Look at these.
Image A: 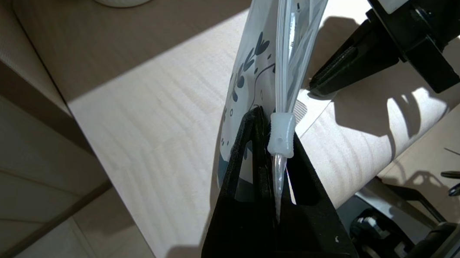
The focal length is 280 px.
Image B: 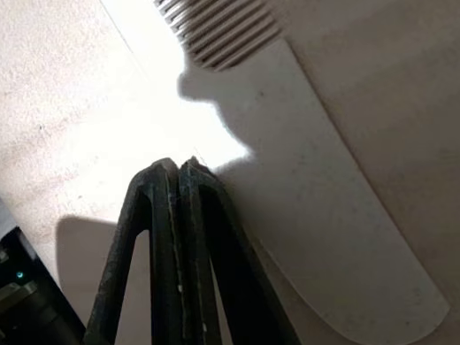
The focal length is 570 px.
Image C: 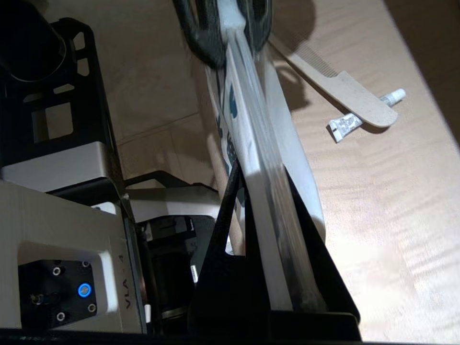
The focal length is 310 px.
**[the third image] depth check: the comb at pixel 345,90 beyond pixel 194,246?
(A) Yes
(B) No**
(B)

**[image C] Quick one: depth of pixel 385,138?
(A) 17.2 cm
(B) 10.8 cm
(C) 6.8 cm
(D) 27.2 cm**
(D)

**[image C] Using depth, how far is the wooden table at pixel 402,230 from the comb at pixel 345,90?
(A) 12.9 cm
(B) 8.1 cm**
(A)

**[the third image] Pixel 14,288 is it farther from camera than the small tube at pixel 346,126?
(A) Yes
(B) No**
(B)

